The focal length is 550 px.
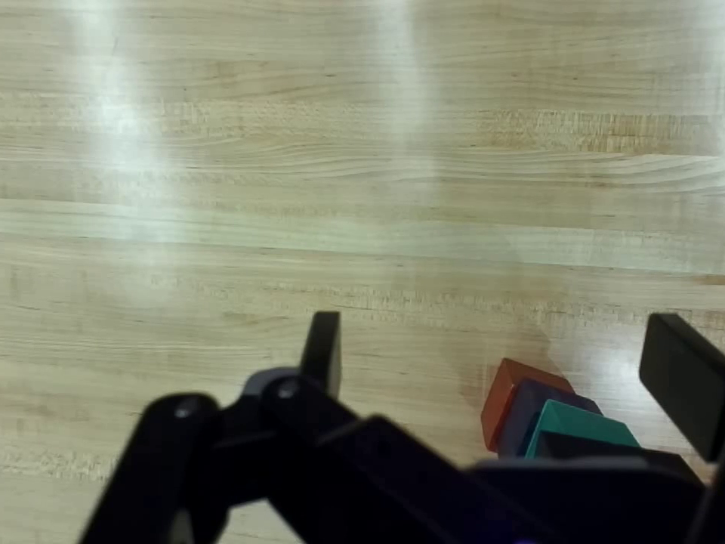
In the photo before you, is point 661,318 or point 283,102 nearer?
point 661,318

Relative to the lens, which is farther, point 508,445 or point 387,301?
point 387,301

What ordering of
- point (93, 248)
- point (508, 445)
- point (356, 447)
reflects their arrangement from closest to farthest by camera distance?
point (356, 447), point (508, 445), point (93, 248)

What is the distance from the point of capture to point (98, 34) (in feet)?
1.317

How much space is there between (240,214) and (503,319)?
0.209 m

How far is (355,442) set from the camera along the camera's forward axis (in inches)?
3.55

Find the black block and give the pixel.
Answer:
(618, 449)

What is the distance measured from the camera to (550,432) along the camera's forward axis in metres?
0.257

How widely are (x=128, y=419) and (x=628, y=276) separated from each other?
406 mm

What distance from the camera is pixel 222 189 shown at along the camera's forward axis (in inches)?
16.28

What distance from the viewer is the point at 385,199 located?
0.396 m

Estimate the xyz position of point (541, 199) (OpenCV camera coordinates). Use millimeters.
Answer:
(124, -50, 379)

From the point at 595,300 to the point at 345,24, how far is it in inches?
10.16

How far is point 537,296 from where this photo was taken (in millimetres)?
393

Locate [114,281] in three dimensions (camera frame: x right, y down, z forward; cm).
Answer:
(-19.3, 0.7, 44.3)

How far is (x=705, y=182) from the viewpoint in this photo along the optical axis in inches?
14.18

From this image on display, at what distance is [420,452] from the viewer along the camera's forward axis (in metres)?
0.088

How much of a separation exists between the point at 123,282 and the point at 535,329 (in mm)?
317
